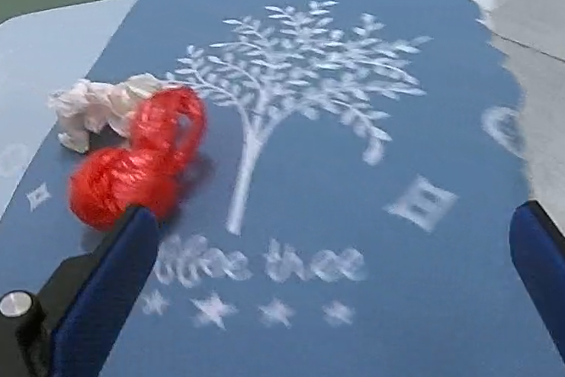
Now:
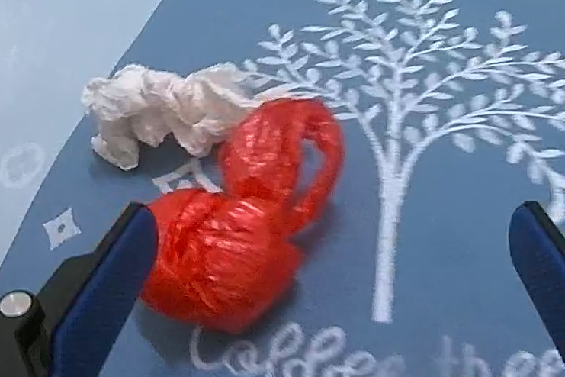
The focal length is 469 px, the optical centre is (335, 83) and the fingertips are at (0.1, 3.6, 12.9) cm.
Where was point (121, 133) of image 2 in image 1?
[77, 127]
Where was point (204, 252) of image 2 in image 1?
[112, 181]
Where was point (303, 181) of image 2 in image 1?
[179, 139]
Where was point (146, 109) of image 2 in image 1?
[89, 107]
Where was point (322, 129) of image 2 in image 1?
[190, 105]
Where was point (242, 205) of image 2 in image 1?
[137, 154]
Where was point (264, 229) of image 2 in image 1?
[151, 167]
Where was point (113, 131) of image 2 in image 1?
[72, 126]
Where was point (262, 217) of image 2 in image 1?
[149, 160]
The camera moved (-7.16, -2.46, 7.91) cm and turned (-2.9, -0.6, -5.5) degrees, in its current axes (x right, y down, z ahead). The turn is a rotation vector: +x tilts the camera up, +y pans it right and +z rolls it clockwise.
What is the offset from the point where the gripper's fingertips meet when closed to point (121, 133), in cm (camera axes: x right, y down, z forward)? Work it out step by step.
Match in image 1: (77, 127)
Lens distortion: large, but it has little effect on this depth
Without the rotation = (77, 127) rotated by (2.9, 0.6, 5.5) degrees = (82, 79)
Disparity in y = 79 - 133 = -54 px
Pixels from centre = 79 - 83 = -4 px
Depth = (focal length * move down - pixels from centre * move ahead) / disparity = (469 * (-2.46) - (-4) * 7.91) / (-54) = (-1153.74 - (-31.64)) / (-54) = -1122.1 / (-54) = 20.8 cm
Right of the camera ~ -10.3 cm
Down from the camera ~ 2.4 cm
Offset = (right, down, depth) - fingertips = (-10.3, 2.4, 20.8) - (0.1, 3.6, 12.9) = (-10.4, -1.2, 7.9) cm
Would closing now pinch that exact spot? no
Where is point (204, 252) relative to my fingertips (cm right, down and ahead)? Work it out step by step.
Match in image 1: (112, 181)
Lens distortion: large, but it has little effect on this depth
Without the rotation = (112, 181) rotated by (2.9, 0.6, 5.5) degrees = (113, 135)
Disparity in y = 135 - 252 = -117 px
Pixels from centre = 135 - 83 = 52 px
Depth = (focal length * move down - pixels from centre * move ahead) / disparity = (469 * (-2.46) - 52 * 7.91) / (-117) = (-1153.74 - 411.32) / (-117) = -1565.06 / (-117) = 13.4 cm
Right of the camera ~ -4.0 cm
Down from the camera ~ 5.2 cm
Offset = (right, down, depth) - fingertips = (-4.0, 5.2, 13.4) - (0.1, 3.6, 12.9) = (-4.1, 1.6, 0.5) cm
Would closing now pinch that exact spot? maybe
